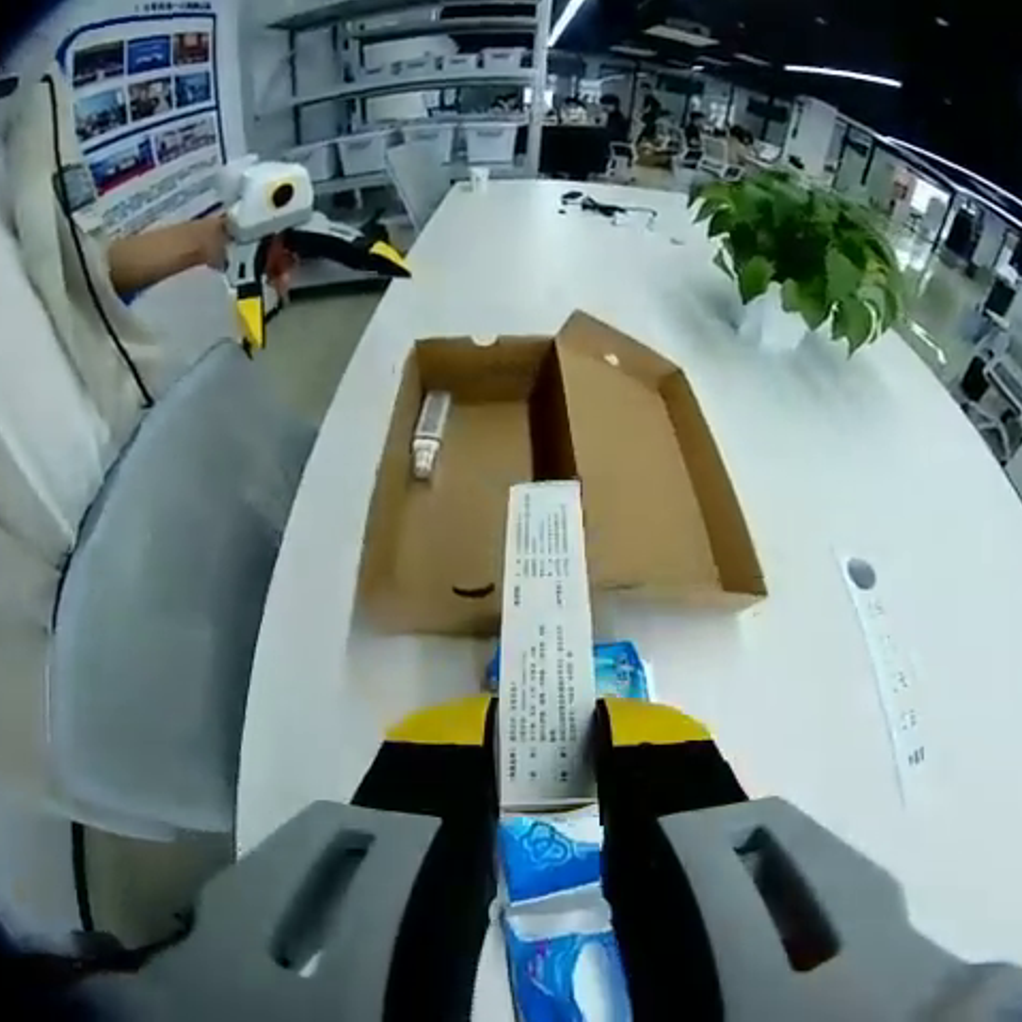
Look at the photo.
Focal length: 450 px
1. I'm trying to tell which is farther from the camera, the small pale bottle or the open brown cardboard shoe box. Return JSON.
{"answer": "small pale bottle"}
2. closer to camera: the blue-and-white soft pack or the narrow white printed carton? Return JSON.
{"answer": "narrow white printed carton"}
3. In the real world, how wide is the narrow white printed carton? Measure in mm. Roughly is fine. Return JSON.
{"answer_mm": 27}
